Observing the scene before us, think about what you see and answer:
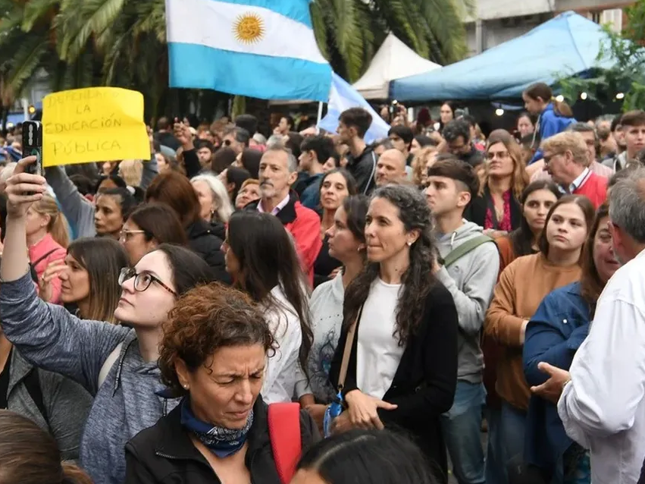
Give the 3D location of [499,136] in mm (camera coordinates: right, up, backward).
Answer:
(1247, 744, -7628)

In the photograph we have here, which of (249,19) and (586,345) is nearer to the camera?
(586,345)

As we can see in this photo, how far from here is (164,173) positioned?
268 inches

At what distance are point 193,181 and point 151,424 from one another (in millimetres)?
4585

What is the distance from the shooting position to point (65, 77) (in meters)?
26.3

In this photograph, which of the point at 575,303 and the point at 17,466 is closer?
the point at 17,466

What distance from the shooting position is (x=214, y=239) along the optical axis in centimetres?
664

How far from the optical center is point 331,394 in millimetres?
5017

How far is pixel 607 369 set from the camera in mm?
3398

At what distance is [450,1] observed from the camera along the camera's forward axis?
24262 mm

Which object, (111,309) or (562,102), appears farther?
(562,102)

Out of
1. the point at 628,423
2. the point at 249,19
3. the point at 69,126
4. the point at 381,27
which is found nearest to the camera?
the point at 628,423

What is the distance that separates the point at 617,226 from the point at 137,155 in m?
3.16

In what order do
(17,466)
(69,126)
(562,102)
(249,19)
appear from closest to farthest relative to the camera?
(17,466) < (69,126) < (249,19) < (562,102)

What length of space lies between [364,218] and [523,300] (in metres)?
0.90

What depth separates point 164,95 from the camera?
1004 inches

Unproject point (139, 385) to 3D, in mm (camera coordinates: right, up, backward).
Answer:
(-587, -460, -3438)

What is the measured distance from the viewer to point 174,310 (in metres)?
3.15

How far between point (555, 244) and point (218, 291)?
2.47 metres

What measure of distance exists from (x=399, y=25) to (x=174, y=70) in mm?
16029

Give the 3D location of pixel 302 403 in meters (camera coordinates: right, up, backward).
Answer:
(-0.09, -0.74, -4.97)

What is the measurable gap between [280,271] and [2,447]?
217 cm

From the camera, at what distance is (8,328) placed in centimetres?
358
